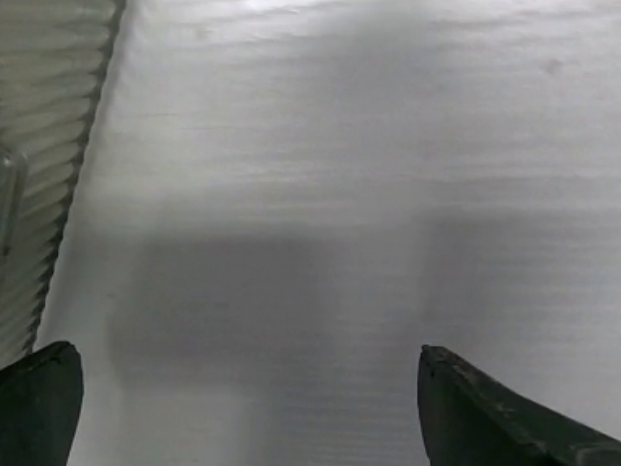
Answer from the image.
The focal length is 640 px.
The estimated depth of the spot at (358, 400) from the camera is 6.4 in.
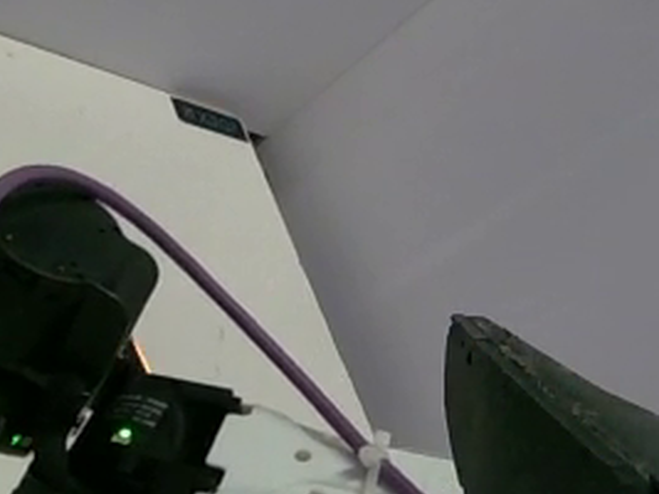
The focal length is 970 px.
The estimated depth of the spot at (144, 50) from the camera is 36.7 in.
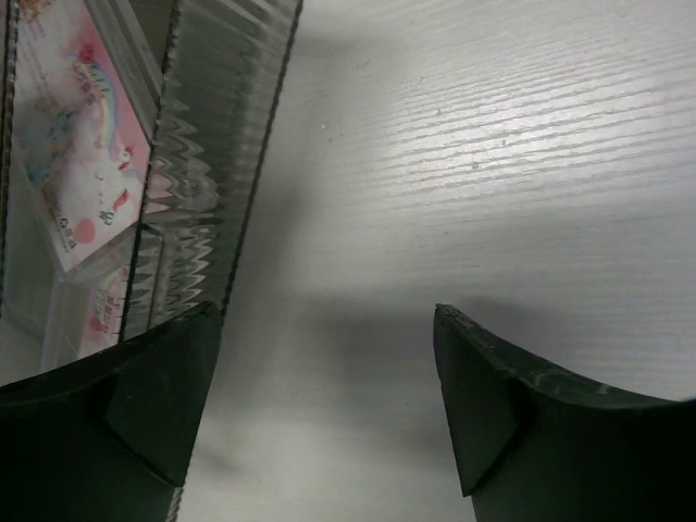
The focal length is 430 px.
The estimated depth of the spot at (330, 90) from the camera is 7.6 in.
